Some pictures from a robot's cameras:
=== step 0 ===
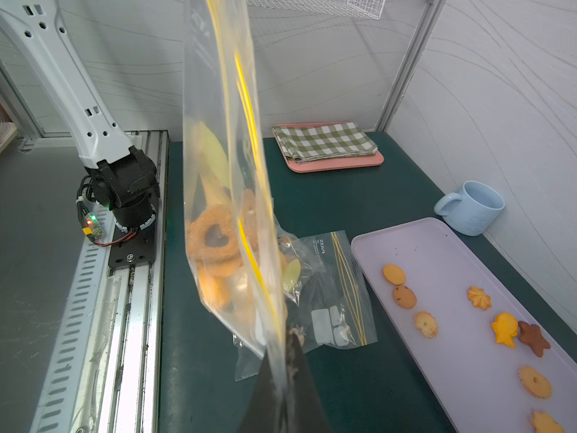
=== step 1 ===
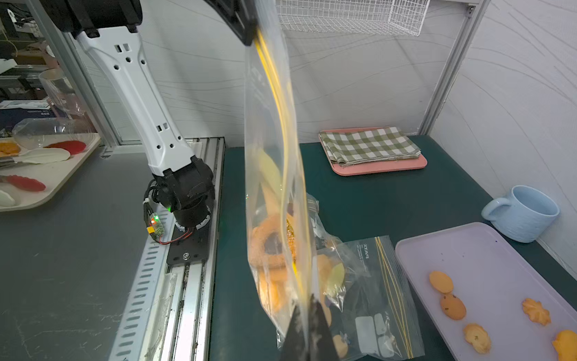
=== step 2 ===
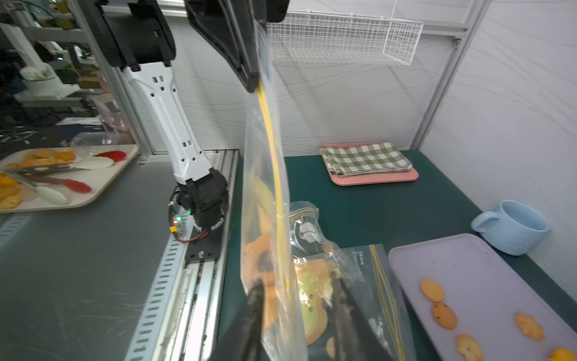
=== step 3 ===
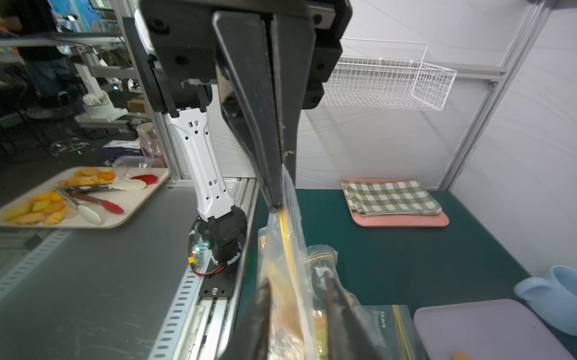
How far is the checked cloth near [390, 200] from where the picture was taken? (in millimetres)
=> Roughly 718 mm.
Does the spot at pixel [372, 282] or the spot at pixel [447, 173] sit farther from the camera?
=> The spot at pixel [447, 173].
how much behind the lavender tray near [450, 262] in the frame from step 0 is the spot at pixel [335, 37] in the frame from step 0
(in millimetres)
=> Roughly 118 mm.
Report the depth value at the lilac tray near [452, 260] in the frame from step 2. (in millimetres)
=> Roughly 478 mm.
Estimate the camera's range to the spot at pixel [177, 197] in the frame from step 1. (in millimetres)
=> Roughly 406 mm.
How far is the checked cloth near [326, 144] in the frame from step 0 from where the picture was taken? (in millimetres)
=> Roughly 763 mm.
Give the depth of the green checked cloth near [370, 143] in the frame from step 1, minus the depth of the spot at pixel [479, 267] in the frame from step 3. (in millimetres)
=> 231 mm.
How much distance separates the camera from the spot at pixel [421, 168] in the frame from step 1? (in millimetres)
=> Roughly 705 mm.
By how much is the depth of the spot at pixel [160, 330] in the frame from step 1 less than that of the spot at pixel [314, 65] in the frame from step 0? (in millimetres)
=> 326 mm.
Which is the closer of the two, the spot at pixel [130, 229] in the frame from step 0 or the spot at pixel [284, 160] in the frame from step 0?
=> The spot at pixel [130, 229] in the frame from step 0.
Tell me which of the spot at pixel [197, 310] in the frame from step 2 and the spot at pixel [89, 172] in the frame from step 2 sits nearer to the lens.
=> The spot at pixel [197, 310] in the frame from step 2.
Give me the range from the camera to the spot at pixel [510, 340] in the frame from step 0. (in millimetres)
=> Roughly 445 mm.
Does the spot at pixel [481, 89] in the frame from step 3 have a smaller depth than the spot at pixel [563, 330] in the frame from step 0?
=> No.
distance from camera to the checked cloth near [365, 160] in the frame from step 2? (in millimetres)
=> Roughly 753 mm.
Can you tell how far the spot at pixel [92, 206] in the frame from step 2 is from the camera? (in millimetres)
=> Roughly 526 mm.
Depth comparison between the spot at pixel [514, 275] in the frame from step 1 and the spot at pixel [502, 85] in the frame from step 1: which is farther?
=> The spot at pixel [502, 85] in the frame from step 1.
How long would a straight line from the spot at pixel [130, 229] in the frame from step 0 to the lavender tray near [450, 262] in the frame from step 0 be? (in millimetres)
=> Roughly 660 mm.
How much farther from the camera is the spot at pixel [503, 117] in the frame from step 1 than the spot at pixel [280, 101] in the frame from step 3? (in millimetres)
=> 500 mm.
